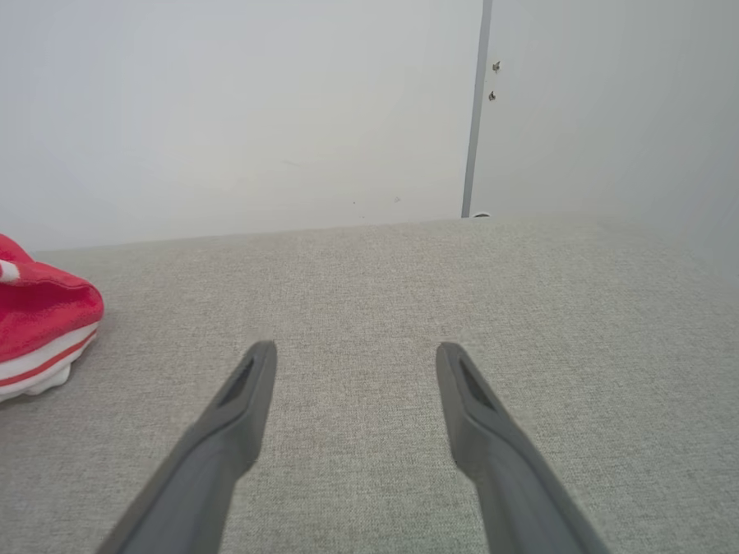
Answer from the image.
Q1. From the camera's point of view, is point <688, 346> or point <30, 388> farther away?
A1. point <688, 346>

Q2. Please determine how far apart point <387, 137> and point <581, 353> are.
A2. 15.9 inches

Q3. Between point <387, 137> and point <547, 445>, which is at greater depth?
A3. point <387, 137>

